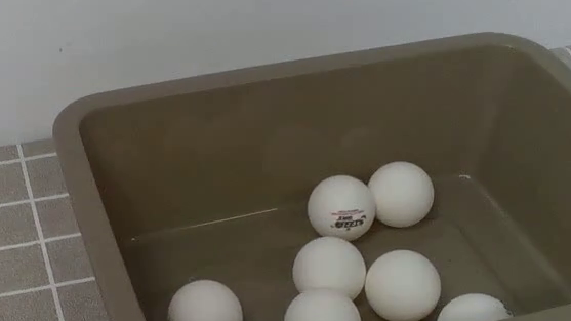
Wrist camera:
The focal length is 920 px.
Distance, the spot at pixel (181,81) to the spot at pixel (511,270) in cm? -> About 22.4cm.
Between the spot at pixel (17,12) and the dark logo at (344,223), what's the distance in cm? -> About 23.6cm.
